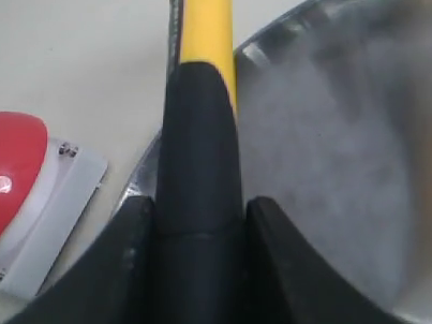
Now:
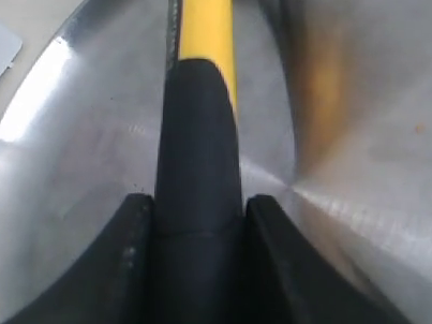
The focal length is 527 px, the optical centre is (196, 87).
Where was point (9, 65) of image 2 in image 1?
[97, 186]
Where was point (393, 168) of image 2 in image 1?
out of view
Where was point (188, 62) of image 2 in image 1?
moved
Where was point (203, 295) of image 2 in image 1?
moved
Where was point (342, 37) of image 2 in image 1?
[417, 141]
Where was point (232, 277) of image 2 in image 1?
on the gripper
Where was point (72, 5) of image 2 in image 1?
[151, 123]
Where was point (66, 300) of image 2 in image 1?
on the gripper
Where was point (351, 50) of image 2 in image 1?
[428, 155]
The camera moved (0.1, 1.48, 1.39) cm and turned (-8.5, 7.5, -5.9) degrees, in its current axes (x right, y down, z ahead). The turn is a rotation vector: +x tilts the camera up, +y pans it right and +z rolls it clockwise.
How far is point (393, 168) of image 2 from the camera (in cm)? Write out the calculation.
Match in image 1: out of view, so can't triangulate
Estimated depth: about 15.7 cm
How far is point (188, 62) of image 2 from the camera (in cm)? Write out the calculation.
Match in image 1: it moved, so can't triangulate
Estimated depth: about 12.1 cm
